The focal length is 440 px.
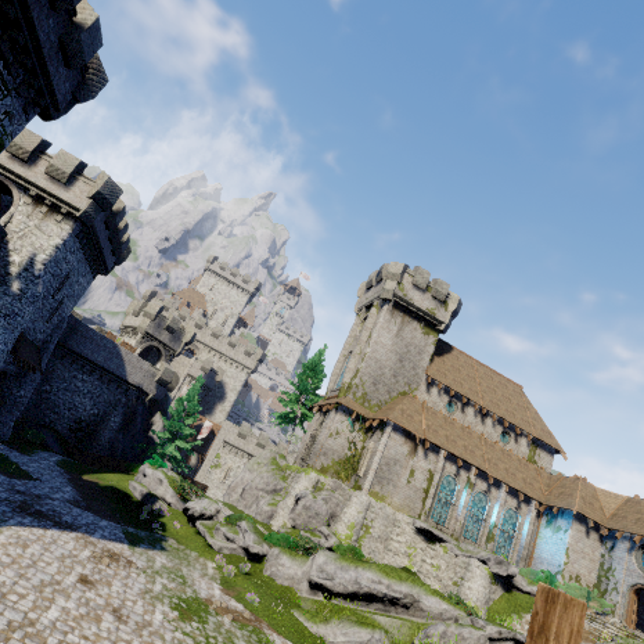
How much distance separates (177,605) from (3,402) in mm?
22441

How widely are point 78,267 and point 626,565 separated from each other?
144 feet

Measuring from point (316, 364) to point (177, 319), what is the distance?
16.9 m

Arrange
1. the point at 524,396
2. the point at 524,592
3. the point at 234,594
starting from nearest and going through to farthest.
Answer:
the point at 234,594
the point at 524,592
the point at 524,396

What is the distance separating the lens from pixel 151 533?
74.4 feet

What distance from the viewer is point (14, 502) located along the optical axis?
17.2 m

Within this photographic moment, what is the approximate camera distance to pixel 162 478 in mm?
30346

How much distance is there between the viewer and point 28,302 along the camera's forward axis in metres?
24.4

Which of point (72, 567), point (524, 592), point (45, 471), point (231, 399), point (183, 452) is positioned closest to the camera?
point (72, 567)

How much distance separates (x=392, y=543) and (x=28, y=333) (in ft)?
94.4

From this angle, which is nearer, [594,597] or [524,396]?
[594,597]

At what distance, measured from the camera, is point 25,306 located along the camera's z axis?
79.7 ft

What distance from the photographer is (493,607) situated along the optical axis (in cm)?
2879

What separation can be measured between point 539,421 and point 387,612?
98.0ft

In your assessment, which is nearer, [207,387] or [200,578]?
[200,578]

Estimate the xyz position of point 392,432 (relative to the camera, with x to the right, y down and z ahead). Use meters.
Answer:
(5.32, 8.55, 35.03)

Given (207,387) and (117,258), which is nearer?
(117,258)

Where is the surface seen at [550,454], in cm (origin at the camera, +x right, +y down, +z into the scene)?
(2106, 1235, 4341)

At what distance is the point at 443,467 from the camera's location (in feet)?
118

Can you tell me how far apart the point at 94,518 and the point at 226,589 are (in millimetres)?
6986

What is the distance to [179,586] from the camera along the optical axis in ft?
55.3

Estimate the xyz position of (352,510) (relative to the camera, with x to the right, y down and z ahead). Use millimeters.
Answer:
(2011, 13220, 31724)

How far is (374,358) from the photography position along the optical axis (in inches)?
1549
